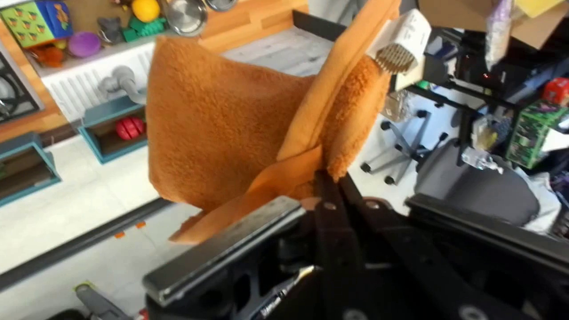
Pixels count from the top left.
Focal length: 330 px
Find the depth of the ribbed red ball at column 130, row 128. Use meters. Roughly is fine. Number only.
0.70

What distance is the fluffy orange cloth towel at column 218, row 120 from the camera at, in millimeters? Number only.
195

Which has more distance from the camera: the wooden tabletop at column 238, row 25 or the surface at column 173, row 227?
surface at column 173, row 227

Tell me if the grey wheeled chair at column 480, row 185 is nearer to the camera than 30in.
No

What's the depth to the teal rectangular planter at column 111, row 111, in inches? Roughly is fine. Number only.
27

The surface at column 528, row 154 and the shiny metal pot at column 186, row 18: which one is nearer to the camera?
shiny metal pot at column 186, row 18

